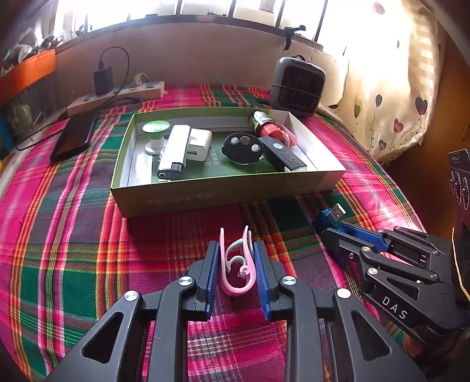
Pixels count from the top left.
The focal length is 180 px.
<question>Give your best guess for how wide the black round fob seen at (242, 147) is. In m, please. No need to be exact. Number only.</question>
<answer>0.04</answer>
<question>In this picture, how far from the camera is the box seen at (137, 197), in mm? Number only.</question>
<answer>124</answer>
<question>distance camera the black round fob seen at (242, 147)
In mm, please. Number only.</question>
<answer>199</answer>
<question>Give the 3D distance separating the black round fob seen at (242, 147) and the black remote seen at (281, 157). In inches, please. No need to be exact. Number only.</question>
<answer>2</answer>
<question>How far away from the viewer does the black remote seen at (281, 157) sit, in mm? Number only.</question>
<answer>197</answer>
